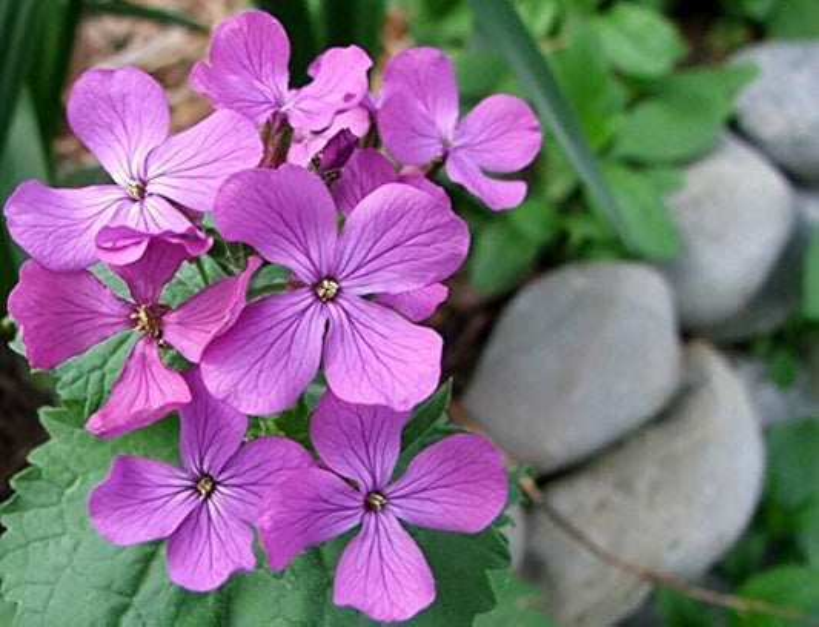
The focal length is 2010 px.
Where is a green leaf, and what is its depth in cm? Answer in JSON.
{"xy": [679, 116], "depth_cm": 43.3}
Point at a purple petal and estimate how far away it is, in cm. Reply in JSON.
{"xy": [398, 242], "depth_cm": 21.1}
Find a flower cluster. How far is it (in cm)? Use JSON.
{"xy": [291, 334], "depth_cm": 20.8}
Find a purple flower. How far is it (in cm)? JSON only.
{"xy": [331, 291], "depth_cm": 21.3}
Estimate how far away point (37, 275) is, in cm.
21.0
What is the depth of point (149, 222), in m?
0.214
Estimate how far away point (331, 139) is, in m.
0.217
